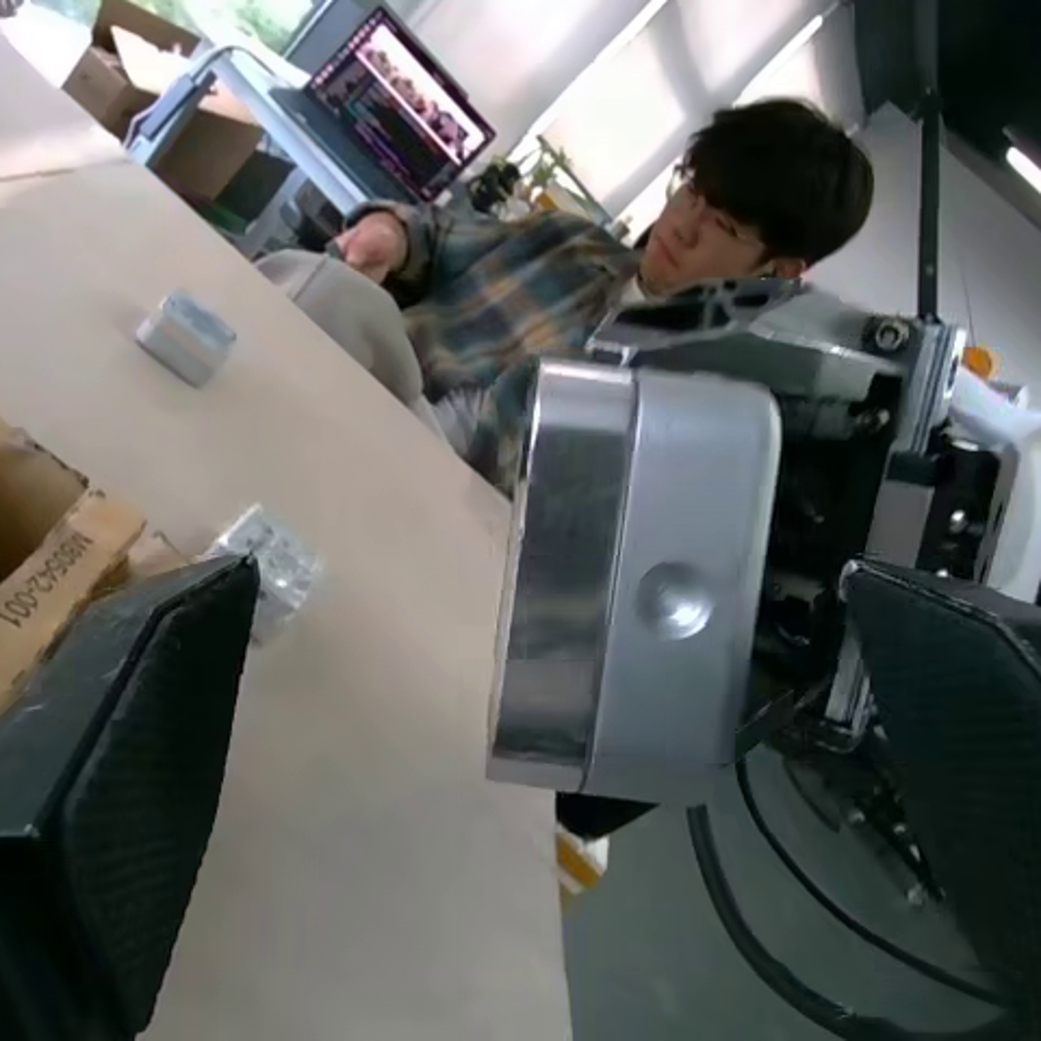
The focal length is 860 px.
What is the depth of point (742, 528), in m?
0.092
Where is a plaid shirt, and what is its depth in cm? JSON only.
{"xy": [493, 293], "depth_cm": 105.7}
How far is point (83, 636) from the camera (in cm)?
7.3
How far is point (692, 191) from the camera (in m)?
0.958
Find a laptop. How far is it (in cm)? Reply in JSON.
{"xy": [382, 107], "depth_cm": 135.2}
